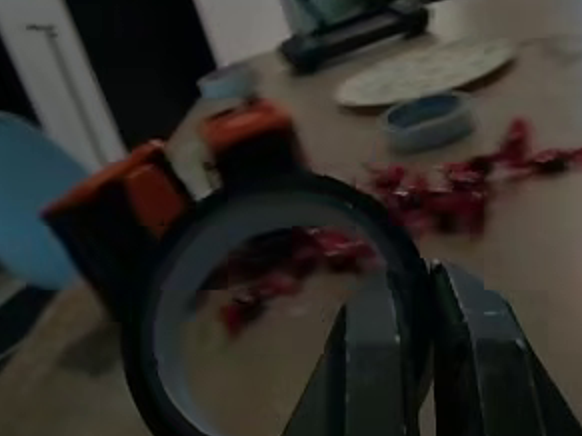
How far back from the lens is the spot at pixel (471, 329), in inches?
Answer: Around 3.4 inches.
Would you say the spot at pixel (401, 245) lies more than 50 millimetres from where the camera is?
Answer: Yes
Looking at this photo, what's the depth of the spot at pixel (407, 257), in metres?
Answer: The spot at pixel (407, 257) sits about 0.108 metres away.
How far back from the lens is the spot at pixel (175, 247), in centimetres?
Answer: It's roughly 11.8 centimetres from the lens.
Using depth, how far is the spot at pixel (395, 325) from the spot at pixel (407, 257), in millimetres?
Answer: Estimated: 20 millimetres.
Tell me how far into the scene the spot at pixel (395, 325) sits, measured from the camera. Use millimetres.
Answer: Roughly 90 millimetres.
